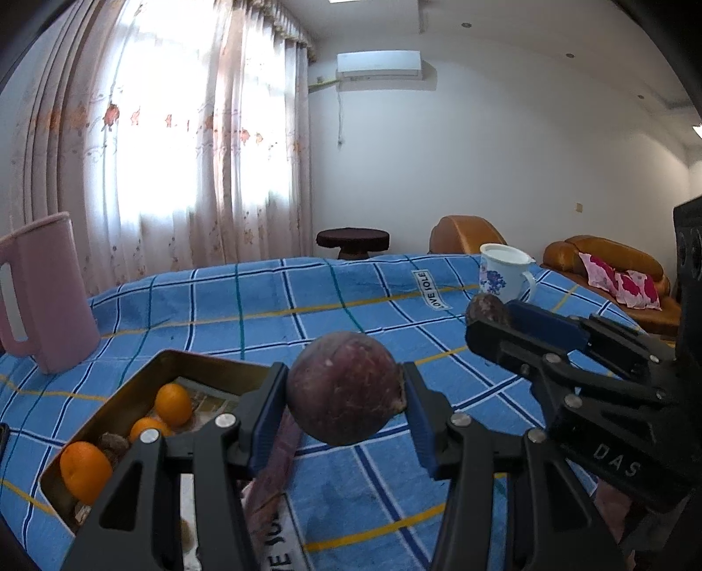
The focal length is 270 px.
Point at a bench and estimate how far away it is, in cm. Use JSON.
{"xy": [263, 302], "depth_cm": 38.9}
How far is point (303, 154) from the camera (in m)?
2.14
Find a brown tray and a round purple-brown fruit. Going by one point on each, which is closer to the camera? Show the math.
Brown tray: at (206, 363), depth ≈ 21.6 cm
Round purple-brown fruit: at (345, 387), depth ≈ 9.2 cm
Compare the depths: 9.2 < 21.6
Answer: round purple-brown fruit
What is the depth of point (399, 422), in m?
0.21
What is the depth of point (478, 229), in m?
1.31
